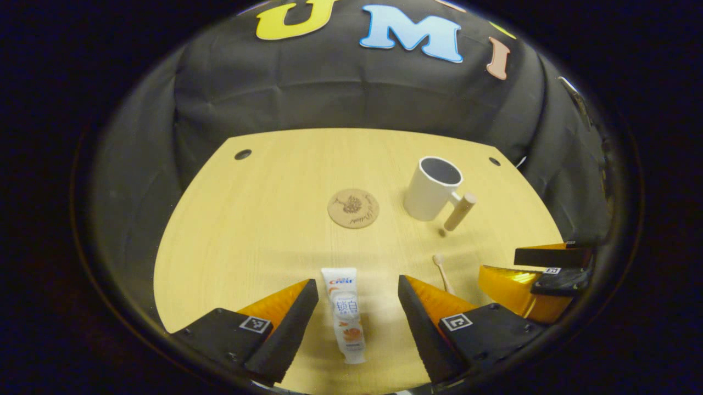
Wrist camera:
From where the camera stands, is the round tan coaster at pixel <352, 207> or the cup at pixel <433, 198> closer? The cup.
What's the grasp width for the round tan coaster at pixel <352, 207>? About 3.6 inches.
